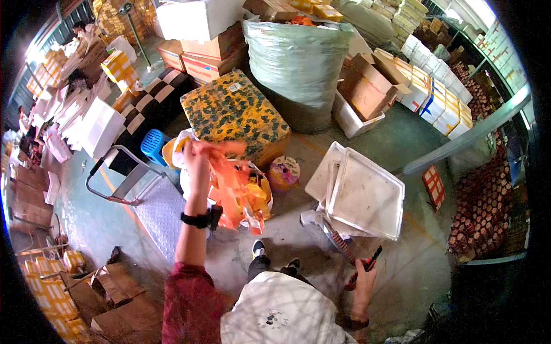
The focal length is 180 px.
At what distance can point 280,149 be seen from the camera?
1.279 meters

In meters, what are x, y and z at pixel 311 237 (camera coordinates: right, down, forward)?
(0.327, 0.552, 1.321)

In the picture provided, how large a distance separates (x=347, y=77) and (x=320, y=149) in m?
0.862

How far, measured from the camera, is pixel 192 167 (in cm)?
38.9

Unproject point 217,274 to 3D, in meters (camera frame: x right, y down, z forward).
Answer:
(-0.421, 0.852, 1.185)

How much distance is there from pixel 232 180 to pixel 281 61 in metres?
0.891

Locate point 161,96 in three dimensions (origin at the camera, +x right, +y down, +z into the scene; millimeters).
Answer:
(-1032, -688, 1338)

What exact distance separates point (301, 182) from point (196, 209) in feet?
3.502

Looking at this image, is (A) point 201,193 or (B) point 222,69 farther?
(B) point 222,69

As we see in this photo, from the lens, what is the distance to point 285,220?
141.6cm

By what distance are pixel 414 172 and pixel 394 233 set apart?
0.882 m

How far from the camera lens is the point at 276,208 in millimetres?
1427

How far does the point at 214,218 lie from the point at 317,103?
50.16 inches

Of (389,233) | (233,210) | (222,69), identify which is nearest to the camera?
(233,210)

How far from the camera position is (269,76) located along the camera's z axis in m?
1.172

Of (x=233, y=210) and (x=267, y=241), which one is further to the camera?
(x=267, y=241)

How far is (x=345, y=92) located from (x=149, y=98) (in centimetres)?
198.4

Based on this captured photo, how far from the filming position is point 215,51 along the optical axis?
1124mm

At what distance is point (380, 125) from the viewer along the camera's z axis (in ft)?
6.043

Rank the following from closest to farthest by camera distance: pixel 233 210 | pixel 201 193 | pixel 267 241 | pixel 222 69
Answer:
pixel 201 193 < pixel 233 210 < pixel 222 69 < pixel 267 241

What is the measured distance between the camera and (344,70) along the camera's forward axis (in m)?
1.554

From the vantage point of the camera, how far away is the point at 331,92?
52.16 inches
